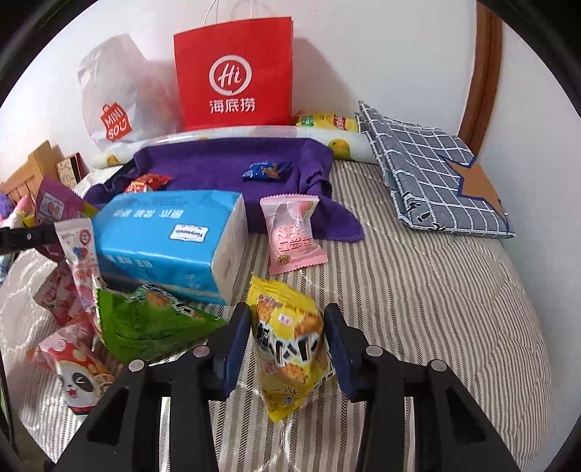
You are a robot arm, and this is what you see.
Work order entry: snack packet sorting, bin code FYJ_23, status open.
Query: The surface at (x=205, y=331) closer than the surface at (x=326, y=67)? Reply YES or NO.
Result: YES
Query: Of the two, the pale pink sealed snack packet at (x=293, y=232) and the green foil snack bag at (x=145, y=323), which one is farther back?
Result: the pale pink sealed snack packet
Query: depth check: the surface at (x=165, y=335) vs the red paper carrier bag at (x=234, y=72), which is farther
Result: the red paper carrier bag at (x=234, y=72)
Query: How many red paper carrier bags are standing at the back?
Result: Just one
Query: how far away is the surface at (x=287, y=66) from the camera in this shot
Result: 0.288 m
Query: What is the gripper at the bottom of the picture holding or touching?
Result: A yellow snack packet
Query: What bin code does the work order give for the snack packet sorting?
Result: The bin code given is FYJ_23.
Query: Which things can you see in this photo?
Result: There are several snack packets, a blue box, a purple cloth, a red paper bag, a white plastic bag and a checked cloth item on a striped surface.
